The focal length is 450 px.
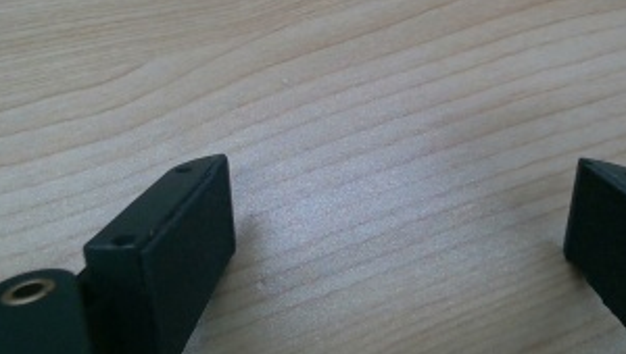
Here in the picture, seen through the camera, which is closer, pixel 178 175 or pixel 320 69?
pixel 178 175

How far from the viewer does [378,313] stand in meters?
0.105

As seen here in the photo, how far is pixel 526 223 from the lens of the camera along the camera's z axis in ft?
0.361

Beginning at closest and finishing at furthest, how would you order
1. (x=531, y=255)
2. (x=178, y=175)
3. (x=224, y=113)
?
(x=178, y=175)
(x=531, y=255)
(x=224, y=113)

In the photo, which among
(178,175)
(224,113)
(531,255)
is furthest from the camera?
(224,113)

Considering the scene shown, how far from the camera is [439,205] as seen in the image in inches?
4.49

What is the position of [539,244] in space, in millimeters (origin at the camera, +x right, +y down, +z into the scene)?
(56, 17, 108)

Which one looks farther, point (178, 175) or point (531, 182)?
point (531, 182)

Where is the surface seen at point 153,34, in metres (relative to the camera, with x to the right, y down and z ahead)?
(-0.049, -0.044, 0.142)

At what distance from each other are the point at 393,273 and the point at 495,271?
0.081 ft

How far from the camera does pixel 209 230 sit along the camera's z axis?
0.271 ft

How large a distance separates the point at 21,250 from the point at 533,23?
0.155m

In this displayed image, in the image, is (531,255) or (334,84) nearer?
(531,255)

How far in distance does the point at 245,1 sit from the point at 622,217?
4.82 inches

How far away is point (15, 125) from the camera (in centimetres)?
13.2

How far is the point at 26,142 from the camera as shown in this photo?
0.427 ft

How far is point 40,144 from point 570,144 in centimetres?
14.4

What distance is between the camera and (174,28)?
143mm

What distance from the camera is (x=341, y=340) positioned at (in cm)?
10.4

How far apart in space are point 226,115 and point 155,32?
39 mm

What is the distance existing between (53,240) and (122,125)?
34 mm

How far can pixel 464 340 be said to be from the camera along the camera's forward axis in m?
0.101

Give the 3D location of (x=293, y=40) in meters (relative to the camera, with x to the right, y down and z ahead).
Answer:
(-0.006, -0.042, 0.138)
